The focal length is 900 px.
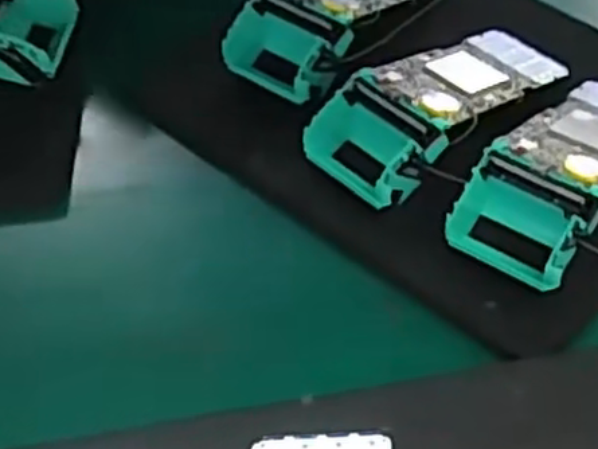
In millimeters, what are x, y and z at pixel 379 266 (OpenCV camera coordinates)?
(46, 24, 508)

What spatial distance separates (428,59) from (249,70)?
0.383 ft

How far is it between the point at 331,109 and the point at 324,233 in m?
0.075

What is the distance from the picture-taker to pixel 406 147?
511 millimetres

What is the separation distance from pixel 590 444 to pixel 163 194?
0.299 meters

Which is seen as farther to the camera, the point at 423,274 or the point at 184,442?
the point at 423,274

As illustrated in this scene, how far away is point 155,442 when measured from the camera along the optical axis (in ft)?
1.474

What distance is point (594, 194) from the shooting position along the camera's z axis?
45.9 centimetres

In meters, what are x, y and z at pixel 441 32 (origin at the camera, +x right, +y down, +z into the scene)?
(0.098, -0.131, 0.619)

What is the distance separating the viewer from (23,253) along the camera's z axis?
0.561 metres

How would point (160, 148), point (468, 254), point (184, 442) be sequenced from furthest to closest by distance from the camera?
1. point (160, 148)
2. point (468, 254)
3. point (184, 442)

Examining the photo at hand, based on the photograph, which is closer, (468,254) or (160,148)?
(468,254)

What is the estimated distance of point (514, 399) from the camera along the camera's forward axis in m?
0.439

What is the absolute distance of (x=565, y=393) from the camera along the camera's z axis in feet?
1.434

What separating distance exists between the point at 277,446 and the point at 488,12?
14.25 inches

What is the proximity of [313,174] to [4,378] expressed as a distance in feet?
0.682

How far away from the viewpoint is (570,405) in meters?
0.433

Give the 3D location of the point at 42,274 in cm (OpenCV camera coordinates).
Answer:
(-14.7, 3.0, 55.2)

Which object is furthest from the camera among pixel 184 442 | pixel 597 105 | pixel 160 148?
pixel 160 148

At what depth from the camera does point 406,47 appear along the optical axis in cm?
60.6

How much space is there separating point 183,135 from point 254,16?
0.307ft

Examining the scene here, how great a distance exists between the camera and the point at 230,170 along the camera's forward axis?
1.887ft

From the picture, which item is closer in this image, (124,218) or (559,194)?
(559,194)
